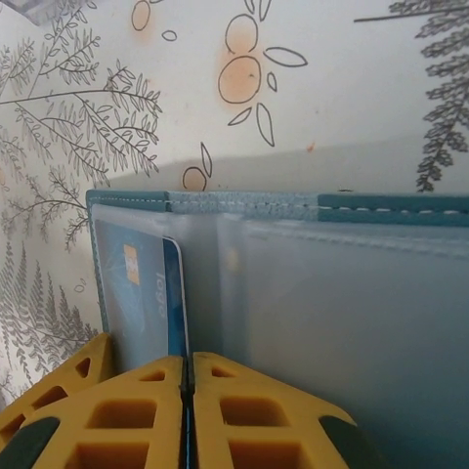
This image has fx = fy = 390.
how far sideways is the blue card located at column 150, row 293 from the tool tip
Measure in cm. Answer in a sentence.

To line the gripper up with the blue card located at column 150, row 293, it needs to move 1.1 centimetres to the left.

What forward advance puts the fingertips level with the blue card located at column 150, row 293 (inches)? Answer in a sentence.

The along-axis distance from the fingertips to the blue card located at column 150, row 293 works out to 1.0 inches.

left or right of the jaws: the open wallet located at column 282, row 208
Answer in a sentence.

Aligning the TCP with the open wallet located at column 282, row 208 requires a shift to the right.

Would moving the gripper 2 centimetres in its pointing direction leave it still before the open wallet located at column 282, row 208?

no

